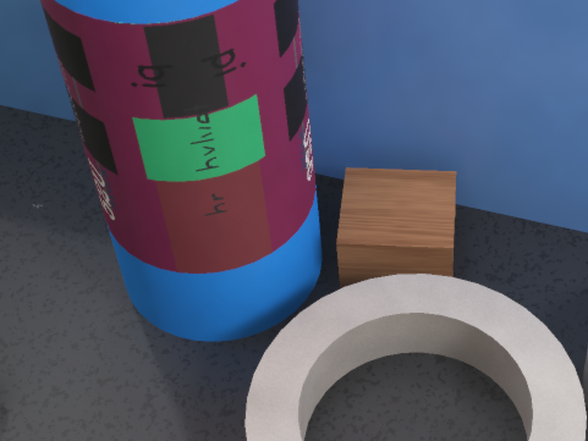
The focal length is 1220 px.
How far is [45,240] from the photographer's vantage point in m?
0.486

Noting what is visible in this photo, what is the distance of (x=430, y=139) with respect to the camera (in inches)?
18.06

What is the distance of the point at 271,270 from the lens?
16.81 inches

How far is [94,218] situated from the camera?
0.491 m

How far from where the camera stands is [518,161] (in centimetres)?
45.1

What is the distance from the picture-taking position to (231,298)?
429 mm

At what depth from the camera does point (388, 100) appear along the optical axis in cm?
45.1

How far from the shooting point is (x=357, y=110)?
46.1cm

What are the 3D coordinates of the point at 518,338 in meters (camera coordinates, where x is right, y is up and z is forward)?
(0.076, -0.040, 0.408)

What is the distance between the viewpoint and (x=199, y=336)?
446 millimetres
